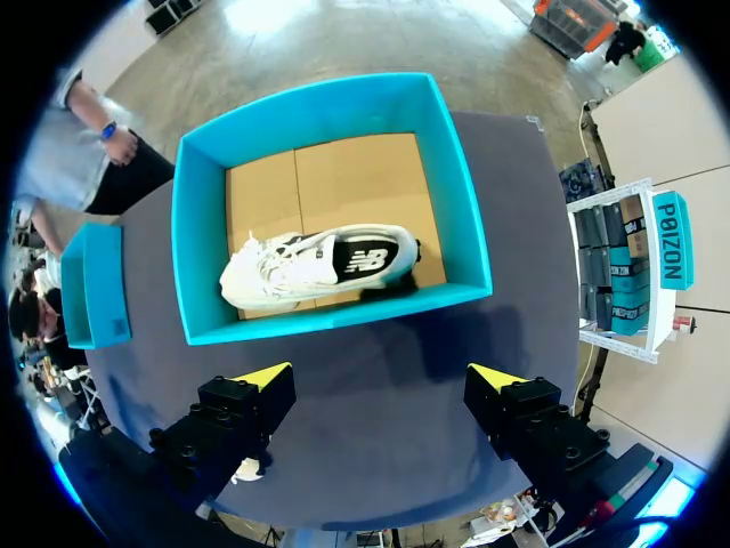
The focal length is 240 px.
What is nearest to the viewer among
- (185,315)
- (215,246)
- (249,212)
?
(185,315)

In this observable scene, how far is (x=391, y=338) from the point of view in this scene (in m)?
0.374

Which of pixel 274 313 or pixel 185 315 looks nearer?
pixel 185 315

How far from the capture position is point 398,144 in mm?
363

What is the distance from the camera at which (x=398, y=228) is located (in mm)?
252

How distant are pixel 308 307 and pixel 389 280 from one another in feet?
0.500

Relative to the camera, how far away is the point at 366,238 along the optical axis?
1.042ft

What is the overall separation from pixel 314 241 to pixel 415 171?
21.7cm

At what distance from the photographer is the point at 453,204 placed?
0.284 meters

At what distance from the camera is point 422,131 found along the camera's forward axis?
1.056 feet

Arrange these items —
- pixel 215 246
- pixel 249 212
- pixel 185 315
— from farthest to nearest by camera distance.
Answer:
1. pixel 249 212
2. pixel 215 246
3. pixel 185 315

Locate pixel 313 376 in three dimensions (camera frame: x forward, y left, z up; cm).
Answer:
(37.1, 11.5, -16.1)

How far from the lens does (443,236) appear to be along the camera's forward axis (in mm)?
350

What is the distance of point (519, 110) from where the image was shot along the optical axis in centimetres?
116.7

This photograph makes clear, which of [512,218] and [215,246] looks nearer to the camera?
[215,246]

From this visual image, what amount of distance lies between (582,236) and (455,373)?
1.300m

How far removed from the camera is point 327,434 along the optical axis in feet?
1.229

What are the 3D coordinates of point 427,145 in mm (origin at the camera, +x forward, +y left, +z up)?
(319, -70, 205)

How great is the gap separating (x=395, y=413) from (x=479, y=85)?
74.53 inches

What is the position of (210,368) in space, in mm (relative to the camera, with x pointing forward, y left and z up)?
(362, 336, -172)

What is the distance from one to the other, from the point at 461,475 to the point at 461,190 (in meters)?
0.569

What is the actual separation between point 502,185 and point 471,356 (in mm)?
314

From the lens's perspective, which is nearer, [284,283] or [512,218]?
[284,283]
